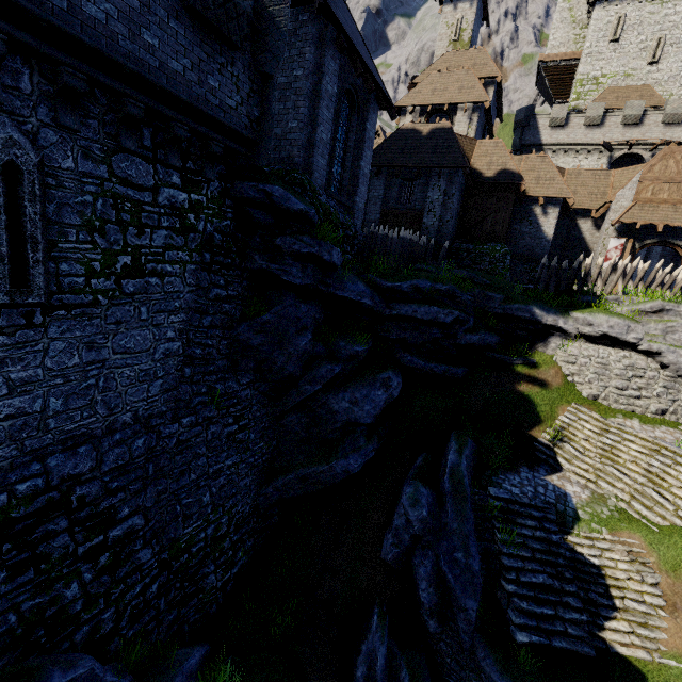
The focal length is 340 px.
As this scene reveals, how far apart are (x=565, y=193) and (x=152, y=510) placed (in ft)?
91.4

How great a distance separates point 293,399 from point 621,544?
37.6ft

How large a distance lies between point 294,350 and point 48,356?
6372 millimetres

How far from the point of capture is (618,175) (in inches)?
968

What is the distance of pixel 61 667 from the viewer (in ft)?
20.0

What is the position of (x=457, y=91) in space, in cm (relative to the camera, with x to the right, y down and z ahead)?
(854, -1829, 2495)

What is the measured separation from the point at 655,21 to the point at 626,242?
3099 centimetres

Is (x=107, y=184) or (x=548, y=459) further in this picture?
(x=548, y=459)

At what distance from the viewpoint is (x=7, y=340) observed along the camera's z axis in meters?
5.70

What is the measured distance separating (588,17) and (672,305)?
42577mm

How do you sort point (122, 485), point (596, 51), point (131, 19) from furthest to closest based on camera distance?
point (596, 51), point (122, 485), point (131, 19)

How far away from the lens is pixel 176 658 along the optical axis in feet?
27.9

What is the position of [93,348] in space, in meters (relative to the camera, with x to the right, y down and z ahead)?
(-5.04, 0.16, 6.94)

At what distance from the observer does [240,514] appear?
37.3ft

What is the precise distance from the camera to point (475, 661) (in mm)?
9523

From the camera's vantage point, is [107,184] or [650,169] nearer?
[107,184]

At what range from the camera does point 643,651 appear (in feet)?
29.4

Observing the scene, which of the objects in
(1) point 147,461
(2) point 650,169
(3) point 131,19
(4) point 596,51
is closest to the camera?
(3) point 131,19

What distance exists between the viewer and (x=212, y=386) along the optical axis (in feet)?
32.4

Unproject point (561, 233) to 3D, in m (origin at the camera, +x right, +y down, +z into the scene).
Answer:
(16.50, -8.03, 25.56)

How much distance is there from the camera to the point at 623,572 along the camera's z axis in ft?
33.5

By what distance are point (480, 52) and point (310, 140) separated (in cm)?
2583

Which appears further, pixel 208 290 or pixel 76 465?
pixel 208 290
